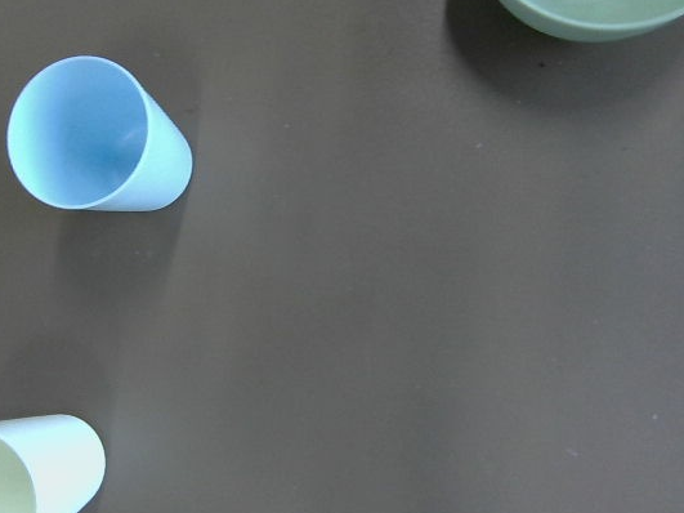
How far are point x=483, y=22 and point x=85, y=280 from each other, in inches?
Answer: 11.3 in.
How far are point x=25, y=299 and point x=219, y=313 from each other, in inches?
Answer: 5.1 in.
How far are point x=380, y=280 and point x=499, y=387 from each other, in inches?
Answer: 3.4 in.
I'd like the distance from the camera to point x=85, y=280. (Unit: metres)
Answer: 0.366 m.
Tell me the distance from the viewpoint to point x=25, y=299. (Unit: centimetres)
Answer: 37.0 cm.
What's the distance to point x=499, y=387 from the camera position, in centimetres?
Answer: 33.3 cm.
